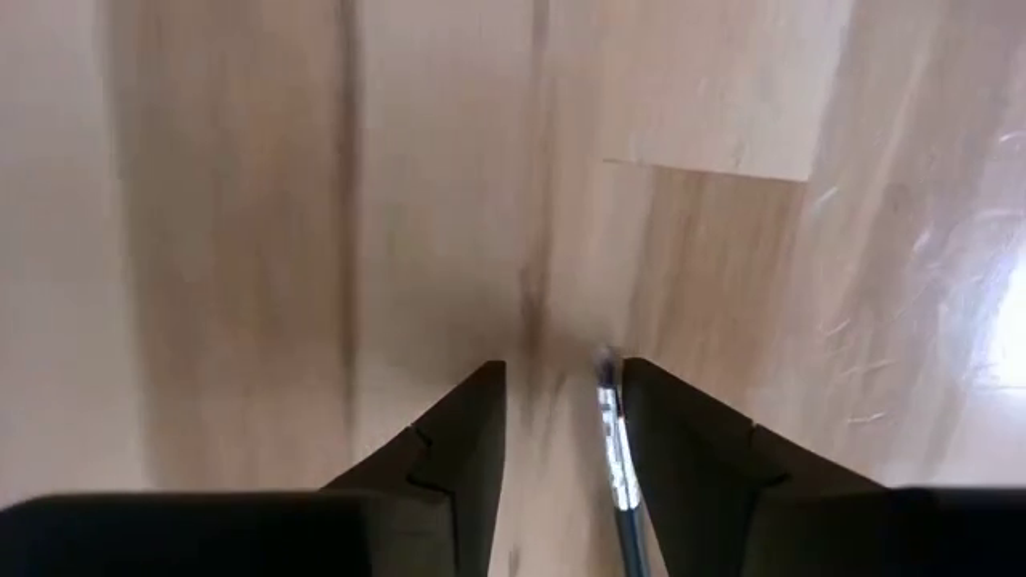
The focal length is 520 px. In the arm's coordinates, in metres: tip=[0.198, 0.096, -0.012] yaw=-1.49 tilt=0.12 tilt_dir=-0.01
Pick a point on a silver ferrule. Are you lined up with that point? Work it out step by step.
Silver ferrule: pixel (609, 431)
Going straight down, the gripper lands at: (572, 375)
Error right in the picture ~ 0.008 m
Error up in the picture ~ -0.012 m
Picture right, in the arm's axes = (cos(yaw), sin(yaw)) = (cos(-1.49), sin(-1.49)) = (0.081, -0.997)
Picture up, in the arm's axes = (-sin(yaw), cos(yaw)) = (0.997, 0.081)
Move = error right * picture right + error up * picture up = 0.008 * (0.081, -0.997) + (-0.012) * (0.997, 0.081) = (-0.011, -0.009) m
New position = tip + move = (0.198, 0.096) + (-0.011, -0.009) = (0.187, 0.087) m
Distance to move = sqrt((-0.011)**2 + (-0.009)**2) = 0.014 m
Lined up (within 0.02 m)? 0.014 < 0.02, so yes
